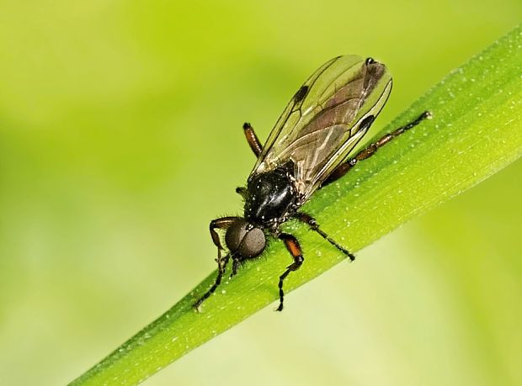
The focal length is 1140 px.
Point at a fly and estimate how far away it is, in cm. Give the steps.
Position in the image: (306, 161)
Opposite edges: (197, 307), (374, 62)
Apparent size = sqrt((374 - 197)**2 + (307 - 62)**2) = 302 px
Physical size ~ 1.0 cm
Distance = focal length * physical size / apparent size = 1140 * 1.0 / 302 = 3.8 cm
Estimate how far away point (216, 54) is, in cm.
4.1
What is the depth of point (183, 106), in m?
0.040
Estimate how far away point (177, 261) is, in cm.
3.8
